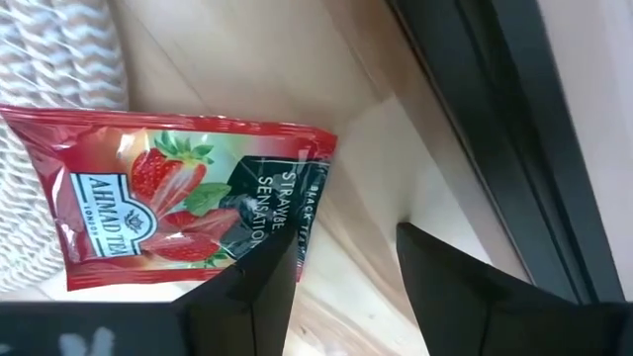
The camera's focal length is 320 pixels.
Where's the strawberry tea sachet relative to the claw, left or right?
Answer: Going by the photo, left.
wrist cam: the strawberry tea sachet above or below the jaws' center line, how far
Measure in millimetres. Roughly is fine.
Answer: A correction of 24 mm up.
